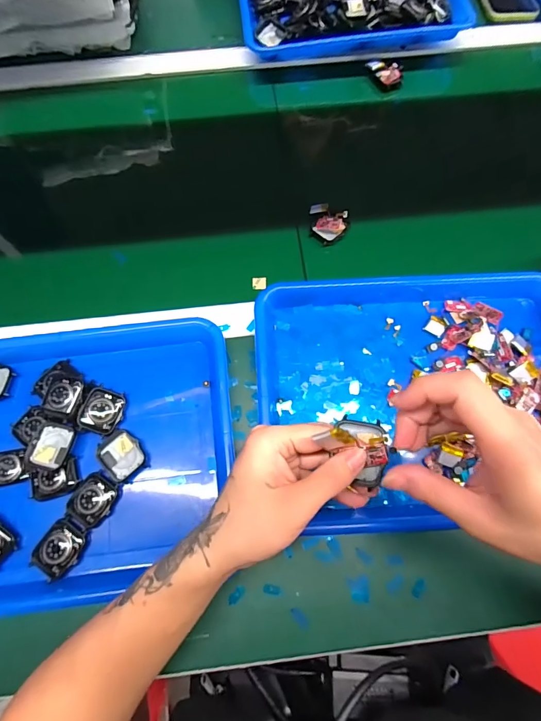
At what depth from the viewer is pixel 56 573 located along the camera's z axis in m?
0.336

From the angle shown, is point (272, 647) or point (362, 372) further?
point (362, 372)

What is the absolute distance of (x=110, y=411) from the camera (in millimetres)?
377

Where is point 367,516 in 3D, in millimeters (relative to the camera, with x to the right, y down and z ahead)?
(90, 144, 356)

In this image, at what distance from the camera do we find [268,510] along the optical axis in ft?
0.781

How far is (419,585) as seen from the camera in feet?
1.137

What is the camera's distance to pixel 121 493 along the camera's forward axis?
362mm

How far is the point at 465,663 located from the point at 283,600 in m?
0.257

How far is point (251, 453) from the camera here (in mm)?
250

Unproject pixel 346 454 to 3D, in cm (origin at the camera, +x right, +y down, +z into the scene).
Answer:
(5.0, 6.2, 25.5)

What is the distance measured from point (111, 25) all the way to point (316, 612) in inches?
30.11

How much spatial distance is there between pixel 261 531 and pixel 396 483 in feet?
0.286

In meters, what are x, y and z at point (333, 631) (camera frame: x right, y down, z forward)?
(0.055, 0.235, 0.333)

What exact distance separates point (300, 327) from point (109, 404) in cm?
21.0

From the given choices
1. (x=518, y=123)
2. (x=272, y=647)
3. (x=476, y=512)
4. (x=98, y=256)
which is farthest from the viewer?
(x=518, y=123)

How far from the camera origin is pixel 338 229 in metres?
0.457

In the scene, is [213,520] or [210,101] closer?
[213,520]

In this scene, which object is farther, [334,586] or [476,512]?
[334,586]

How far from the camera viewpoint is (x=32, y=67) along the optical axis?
564 millimetres

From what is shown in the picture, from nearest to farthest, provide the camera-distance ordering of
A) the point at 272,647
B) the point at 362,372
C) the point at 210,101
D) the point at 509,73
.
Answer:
the point at 272,647
the point at 362,372
the point at 509,73
the point at 210,101

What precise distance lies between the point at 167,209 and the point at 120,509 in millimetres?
799

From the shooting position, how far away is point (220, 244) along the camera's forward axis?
103.2 cm

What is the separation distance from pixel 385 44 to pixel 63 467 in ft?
2.248
